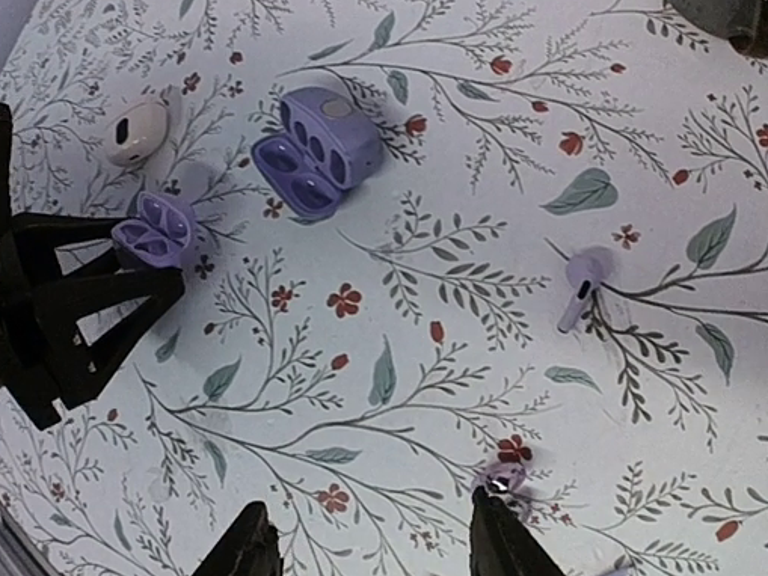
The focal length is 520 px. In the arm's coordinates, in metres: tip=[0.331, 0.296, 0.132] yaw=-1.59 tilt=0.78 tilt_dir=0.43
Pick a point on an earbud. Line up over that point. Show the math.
Earbud: at (586, 267)
Where the gripper would land: (487, 449)
Offset right in the picture ≈ 0.047 m
Offset up in the picture ≈ 0.071 m
Picture right, in the arm's axes = (cos(yaw), sin(yaw)) = (cos(-1.59), sin(-1.59)) = (-0.019, -1.000)
Picture up, in the arm's axes = (-sin(yaw), cos(yaw)) = (1.000, -0.019)
Move = offset right · picture right + offset up · picture up = 0.047 · (-0.019, -1.000) + 0.071 · (1.000, -0.019) = (0.070, -0.048) m
New position = tip + move = (0.331, 0.296) + (0.070, -0.048) = (0.401, 0.248) m
Distance to move = √(0.070² + (-0.048)²) = 0.085 m
Lined up to begin with (within 0.02 m)? 0.085 ≥ 0.02, so no
